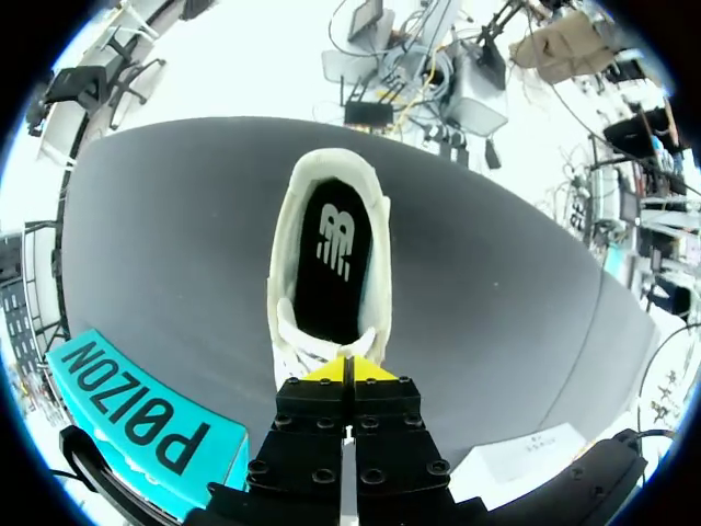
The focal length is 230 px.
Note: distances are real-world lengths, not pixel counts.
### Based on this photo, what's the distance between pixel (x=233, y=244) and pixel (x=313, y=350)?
15.8 cm.

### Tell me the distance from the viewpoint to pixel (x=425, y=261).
23.1 cm.

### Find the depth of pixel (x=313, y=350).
12.9 cm.

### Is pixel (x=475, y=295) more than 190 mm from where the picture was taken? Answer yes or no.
Yes.

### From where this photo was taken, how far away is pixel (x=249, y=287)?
22.9 cm.

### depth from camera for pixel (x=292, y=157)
21.4 cm.

